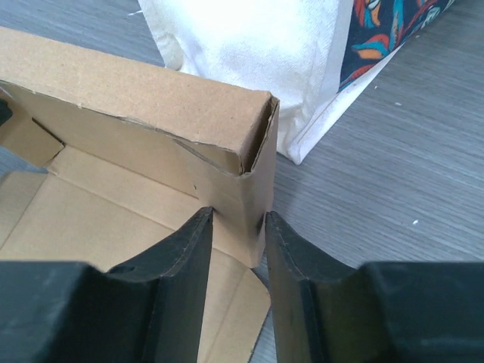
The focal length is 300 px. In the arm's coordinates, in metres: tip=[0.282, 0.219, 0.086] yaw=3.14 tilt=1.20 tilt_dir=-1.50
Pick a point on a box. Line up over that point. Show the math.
Box: pixel (141, 144)
Where the gripper would land: (237, 216)
Error right in the picture ≈ -0.052 m
Error up in the picture ≈ 0.040 m
Picture right, in the arm's axes = (cos(yaw), sin(yaw)) = (cos(3.14), sin(3.14)) = (-1.000, 0.002)
Picture up, in the arm's axes = (-sin(yaw), cos(yaw)) = (-0.002, -1.000)
Move = error right * picture right + error up * picture up = -0.052 * (-1.000, 0.002) + 0.040 * (-0.002, -1.000) = (0.052, -0.040) m
Goal = tip + move = (0.282, 0.219) + (0.052, -0.040) = (0.334, 0.179) m
Distance to move = sqrt(0.052^2 + (-0.040)^2) = 0.066 m
Lined up to begin with (within 0.02 m)? 0.066 >= 0.02, so no
